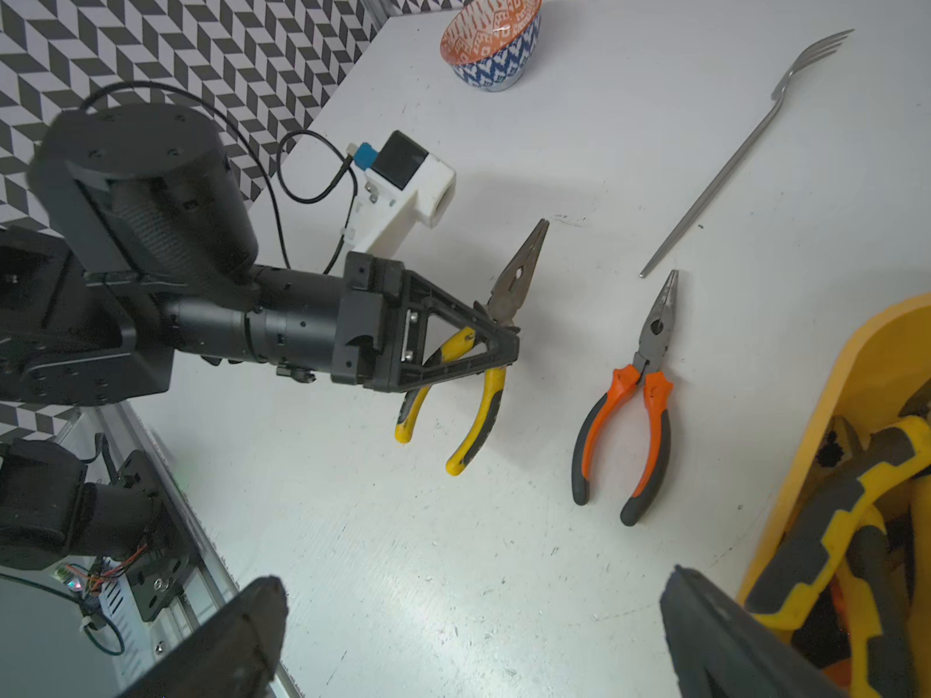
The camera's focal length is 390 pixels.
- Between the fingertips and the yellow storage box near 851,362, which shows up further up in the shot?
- The yellow storage box near 851,362
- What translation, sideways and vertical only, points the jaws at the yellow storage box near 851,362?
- Right by 178 mm / up by 12 mm
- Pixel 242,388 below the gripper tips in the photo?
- No
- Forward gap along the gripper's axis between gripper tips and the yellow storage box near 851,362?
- 96 mm
